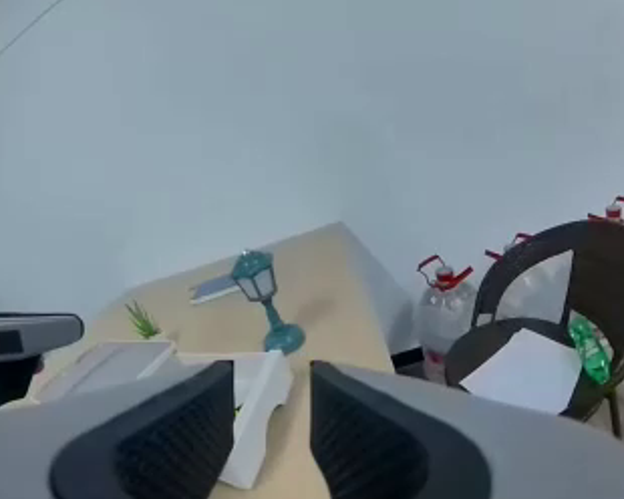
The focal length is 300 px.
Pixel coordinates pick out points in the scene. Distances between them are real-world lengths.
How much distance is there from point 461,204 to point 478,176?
0.124 meters

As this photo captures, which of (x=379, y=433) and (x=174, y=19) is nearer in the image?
(x=379, y=433)

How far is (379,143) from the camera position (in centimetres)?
105.4

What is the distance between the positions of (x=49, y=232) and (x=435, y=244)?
5.803ft

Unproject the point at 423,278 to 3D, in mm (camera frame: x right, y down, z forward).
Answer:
(453, 122, 1223)

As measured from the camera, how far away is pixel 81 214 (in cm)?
113.5

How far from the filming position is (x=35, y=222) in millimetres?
1150

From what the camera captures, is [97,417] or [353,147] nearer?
[97,417]

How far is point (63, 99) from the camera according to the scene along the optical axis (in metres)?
0.967

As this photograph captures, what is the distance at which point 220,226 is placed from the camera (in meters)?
1.151

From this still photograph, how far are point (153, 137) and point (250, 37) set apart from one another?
0.539m

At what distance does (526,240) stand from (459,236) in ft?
1.119

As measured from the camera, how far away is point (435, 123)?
1029 millimetres

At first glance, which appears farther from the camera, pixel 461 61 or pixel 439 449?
pixel 461 61

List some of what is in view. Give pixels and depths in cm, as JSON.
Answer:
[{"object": "white box", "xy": [252, 417], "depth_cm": 32.3}]

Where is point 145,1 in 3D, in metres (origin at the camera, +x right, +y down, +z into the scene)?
(-0.635, -0.982, 0.853)

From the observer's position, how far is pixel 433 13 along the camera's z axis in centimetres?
89.7

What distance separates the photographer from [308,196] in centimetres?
111.5
